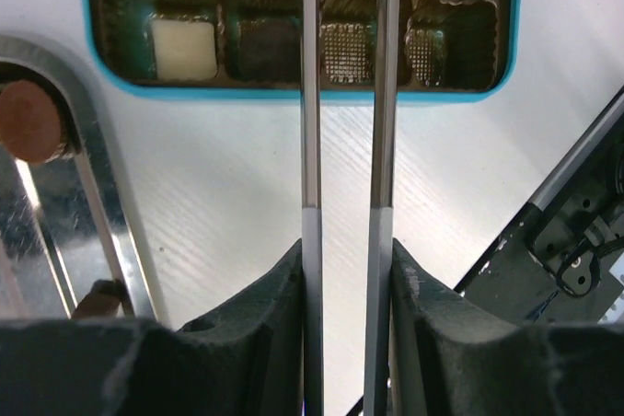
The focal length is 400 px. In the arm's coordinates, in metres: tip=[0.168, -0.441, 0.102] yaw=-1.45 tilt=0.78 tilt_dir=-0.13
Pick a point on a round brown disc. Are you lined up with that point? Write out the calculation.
Round brown disc: pixel (28, 122)
Going straight down, the gripper lands at: (313, 208)
Offset right in the image ~ -0.132 m
Offset up in the image ~ 0.049 m
Image right, in the arm's axes = (cos(yaw), sin(yaw)) = (cos(-1.45), sin(-1.45)) = (0.121, -0.993)
Image up, in the arm's axes = (-sin(yaw), cos(yaw)) = (0.993, 0.121)
Move = offset right * image right + offset up * image up = -0.132 * (0.121, -0.993) + 0.049 * (0.993, 0.121) = (0.033, 0.137) m
Goal = tip + move = (0.168, -0.441) + (0.033, 0.137) = (0.201, -0.304) m
Distance to move = sqrt(0.033**2 + 0.137**2) = 0.141 m
Lined up (within 0.02 m)? 0.141 >= 0.02, so no
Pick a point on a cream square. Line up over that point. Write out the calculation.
Cream square: pixel (184, 49)
Going straight down, the gripper lands at: (313, 208)
Offset right in the image ~ -0.062 m
Offset up in the image ~ 0.083 m
Image right, in the arm's axes = (cos(yaw), sin(yaw)) = (cos(-1.45), sin(-1.45)) = (0.121, -0.993)
Image up, in the arm's axes = (-sin(yaw), cos(yaw)) = (0.993, 0.121)
Move = offset right * image right + offset up * image up = -0.062 * (0.121, -0.993) + 0.083 * (0.993, 0.121) = (0.075, 0.072) m
Goal = tip + move = (0.168, -0.441) + (0.075, 0.072) = (0.243, -0.369) m
Distance to move = sqrt(0.075**2 + 0.072**2) = 0.104 m
Lined up before the move (within 0.02 m)? 0.104 >= 0.02, so no
